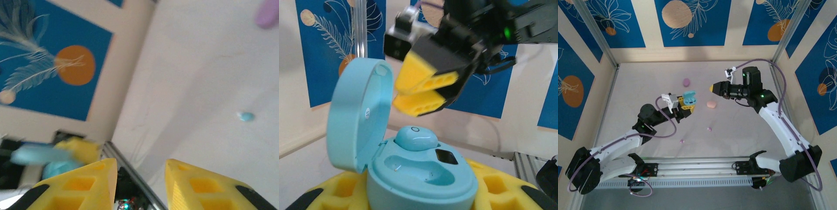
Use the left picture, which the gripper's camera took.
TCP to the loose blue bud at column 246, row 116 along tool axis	22.5 centimetres.
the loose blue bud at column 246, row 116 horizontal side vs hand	Right.
